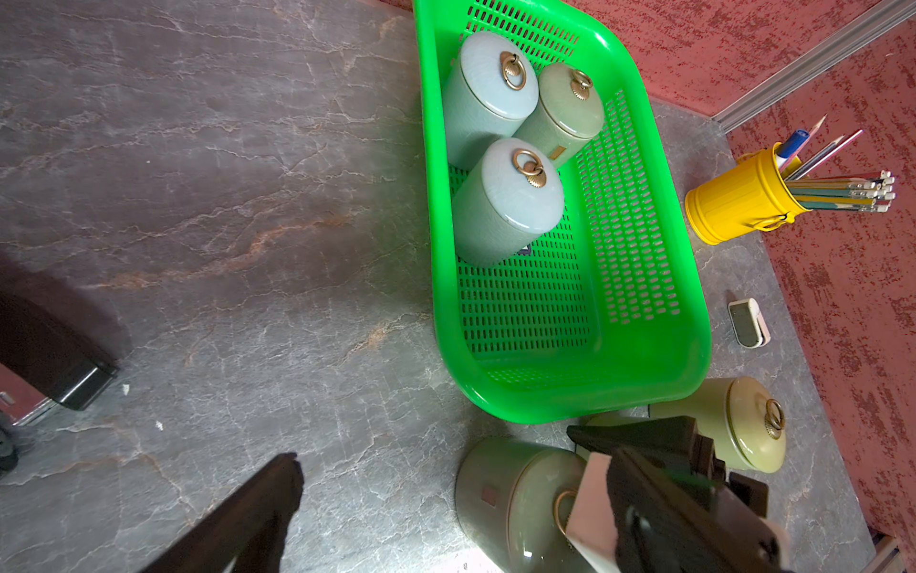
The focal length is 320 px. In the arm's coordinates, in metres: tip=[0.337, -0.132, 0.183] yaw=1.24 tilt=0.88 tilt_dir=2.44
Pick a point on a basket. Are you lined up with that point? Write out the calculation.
Basket: at (584, 396)
Going straight down, the gripper lands at: (361, 428)
Error right in the picture ~ 0.131 m
Error up in the picture ~ 0.020 m
Picture right, in the arm's axes = (cos(yaw), sin(yaw)) = (cos(1.24), sin(1.24)) = (0.325, 0.946)
Picture up, in the arm's axes = (-sin(yaw), cos(yaw)) = (-0.946, 0.325)
Move = error right * picture right + error up * picture up = 0.131 * (0.325, 0.946) + 0.020 * (-0.946, 0.325) = (0.024, 0.130) m
New position = tip + move = (0.337, -0.132) + (0.024, 0.130) = (0.361, -0.002) m
Length of the move = sqrt(0.024**2 + 0.130**2) = 0.132 m
Lined up (within 0.02 m)? 0.132 >= 0.02, so no
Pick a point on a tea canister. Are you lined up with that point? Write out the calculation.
Tea canister: at (515, 495)
Going straight down, the gripper lands at: (361, 428)
Error right in the picture ~ 0.081 m
Error up in the picture ~ -0.033 m
Picture right, in the arm's axes = (cos(yaw), sin(yaw)) = (cos(1.24), sin(1.24)) = (0.325, 0.946)
Picture up, in the arm's axes = (-sin(yaw), cos(yaw)) = (-0.946, 0.325)
Move = error right * picture right + error up * picture up = 0.081 * (0.325, 0.946) + (-0.033) * (-0.946, 0.325) = (0.058, 0.066) m
New position = tip + move = (0.337, -0.132) + (0.058, 0.066) = (0.395, -0.066) m
Length of the move = sqrt(0.058**2 + 0.066**2) = 0.088 m
Lined up (within 0.02 m)? 0.088 >= 0.02, so no
